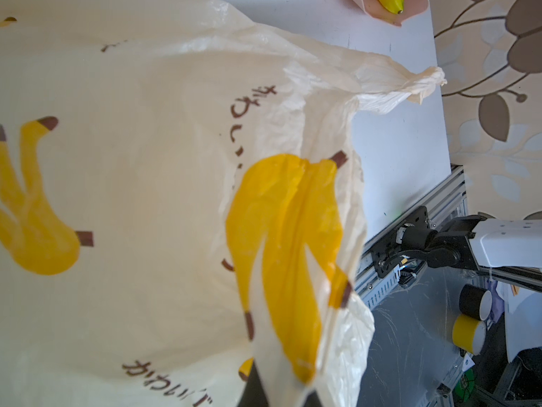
Looking at the surface at x=245, y=305 and the surface at x=430, y=132, the camera sits closer to the surface at x=245, y=305.
The distance from the camera to the surface at x=378, y=344 is 50 cm.
The picture puts the surface at x=500, y=84 at a depth of 51 cm.
Relative to the camera, the surface at x=416, y=354 sits at a depth of 58 cm.
Going straight from the surface at x=425, y=332 to the surface at x=500, y=84 covers 58 cm.
From the lens, the surface at x=425, y=332 is about 59 cm away.
The surface at x=490, y=155 is at a depth of 57 cm.
The real-world distance between the surface at x=490, y=155 and the surface at x=430, y=132 is approximately 18 cm.
